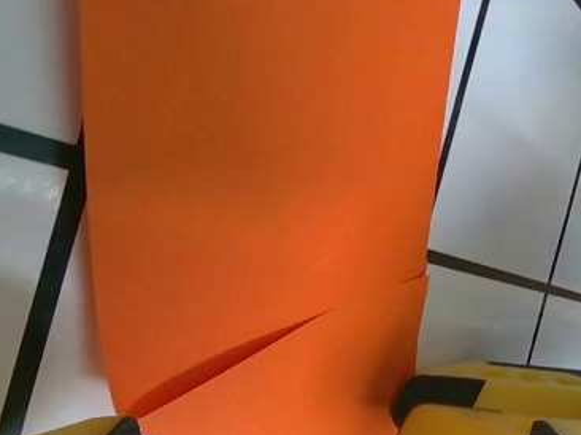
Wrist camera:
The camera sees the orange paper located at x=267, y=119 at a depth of 12.0 cm.
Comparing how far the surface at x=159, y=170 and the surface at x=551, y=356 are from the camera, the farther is the surface at x=551, y=356.
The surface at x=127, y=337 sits 10.8 cm from the camera.
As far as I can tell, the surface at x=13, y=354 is 9.7 cm from the camera.
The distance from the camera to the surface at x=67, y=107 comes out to 9.5 cm.
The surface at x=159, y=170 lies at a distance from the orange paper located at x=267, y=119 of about 2.5 cm.
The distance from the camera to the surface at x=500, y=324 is 21.8 cm.
